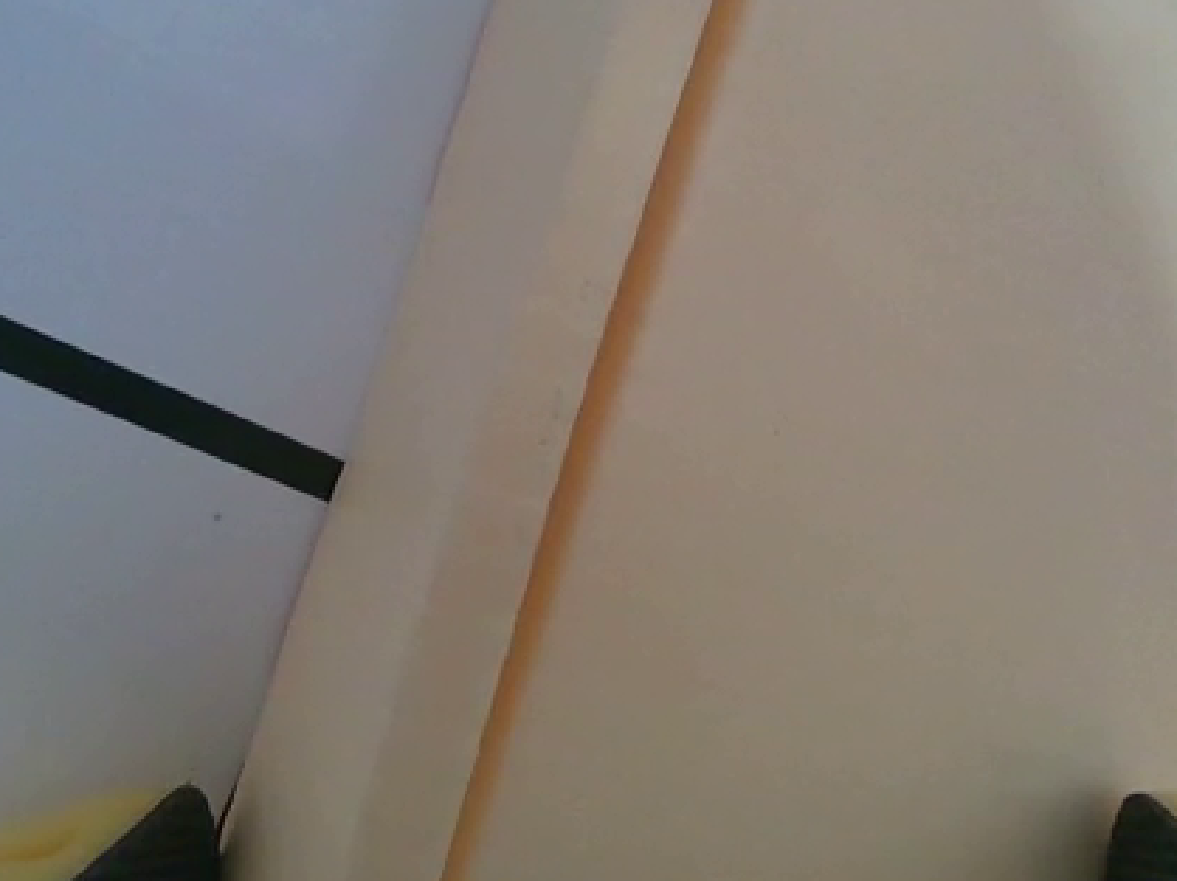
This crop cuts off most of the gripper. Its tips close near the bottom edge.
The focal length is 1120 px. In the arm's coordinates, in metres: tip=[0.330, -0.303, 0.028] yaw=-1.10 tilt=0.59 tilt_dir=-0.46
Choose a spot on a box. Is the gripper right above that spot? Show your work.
Box: at (933, 460)
Spot straight below the gripper: (661, 845)
Error right in the image ≈ 0.013 m
Error up in the image ≈ 0.034 m
Image right, in the arm's axes = (cos(yaw), sin(yaw)) = (cos(-1.10), sin(-1.10)) = (0.454, -0.891)
Image up, in the arm's axes = (-sin(yaw), cos(yaw)) = (0.891, 0.454)
Move = error right · image right + error up · image up = 0.013 · (0.454, -0.891) + 0.034 · (0.891, 0.454) = (0.036, 0.004) m
Goal = tip + move = (0.330, -0.303) + (0.036, 0.004) = (0.366, -0.299) m
Distance to move = √(0.036² + 0.004²) = 0.036 m
Lined up (within 0.02 m)? 0.036 ≥ 0.02, so no
